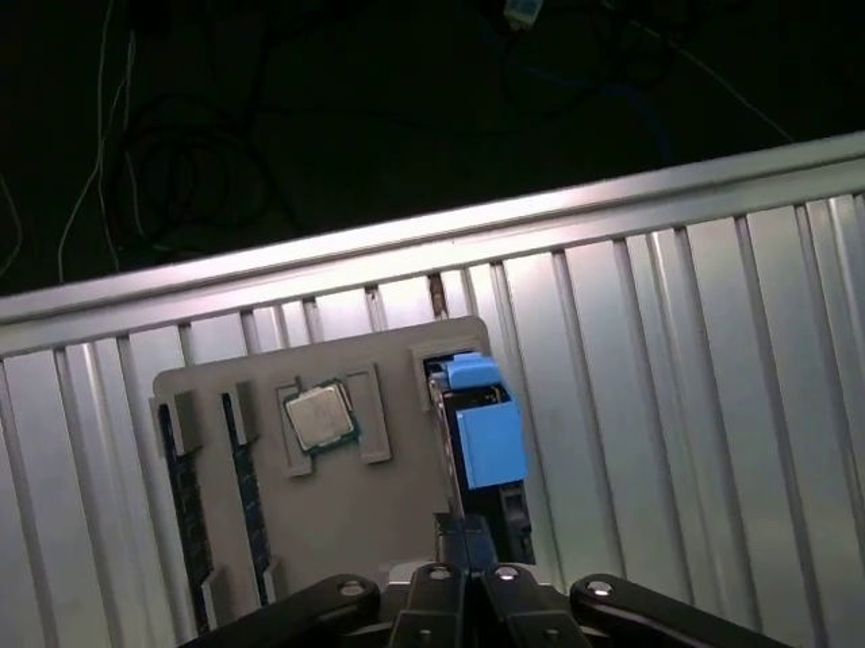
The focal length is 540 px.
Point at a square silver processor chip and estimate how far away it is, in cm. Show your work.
Position in the image: (320, 417)
Endpoints: (292, 428), (350, 405)
Size in the image = √((350 − 292)² + (428 − 405)²) = 62 px
Real size ≈ 3.7 cm
Depth = focal length × real size ÷ size in the image = 540 × 3.7 ÷ 62 = 32.2 cm
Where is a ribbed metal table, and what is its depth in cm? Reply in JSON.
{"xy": [676, 380], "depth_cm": 33.9}
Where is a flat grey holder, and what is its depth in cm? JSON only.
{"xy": [353, 519], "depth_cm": 32.8}
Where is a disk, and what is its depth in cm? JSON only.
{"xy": [485, 438], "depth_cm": 17.6}
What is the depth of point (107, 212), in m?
1.149
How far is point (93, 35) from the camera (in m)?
1.157
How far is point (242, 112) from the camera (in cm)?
114.2
